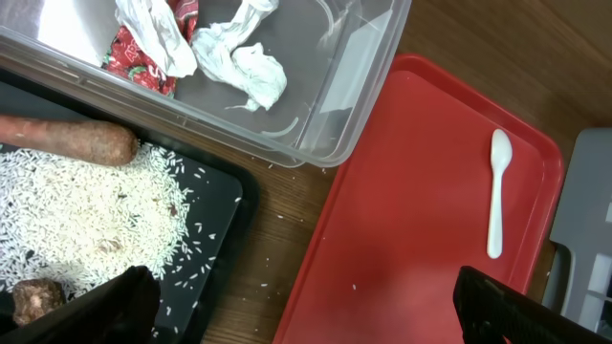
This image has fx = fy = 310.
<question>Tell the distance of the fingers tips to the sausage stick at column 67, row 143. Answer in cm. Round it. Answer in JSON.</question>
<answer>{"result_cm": 22}</answer>
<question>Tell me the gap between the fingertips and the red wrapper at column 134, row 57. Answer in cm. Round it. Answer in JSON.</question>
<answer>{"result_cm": 24}</answer>
